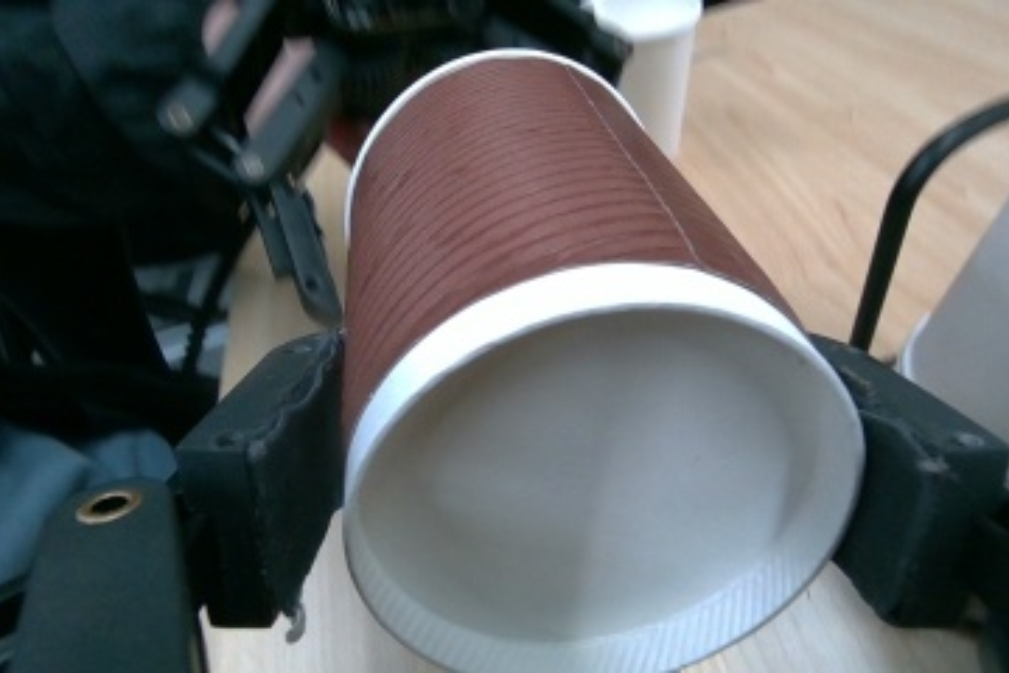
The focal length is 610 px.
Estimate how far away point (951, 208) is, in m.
0.32
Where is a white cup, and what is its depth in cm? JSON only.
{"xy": [660, 88], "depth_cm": 34.3}
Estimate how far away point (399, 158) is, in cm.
10.0
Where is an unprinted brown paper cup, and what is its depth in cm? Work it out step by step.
Pixel: (606, 450)
Edges: (348, 361), (822, 361)
Span in pixels = 822 - 348 = 474 px
Actual span: about 5.4 cm
Depth = focal length * actual span / span in pixels = 610 * 5.4 / 474 = 6.9 cm
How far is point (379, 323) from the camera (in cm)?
7.4
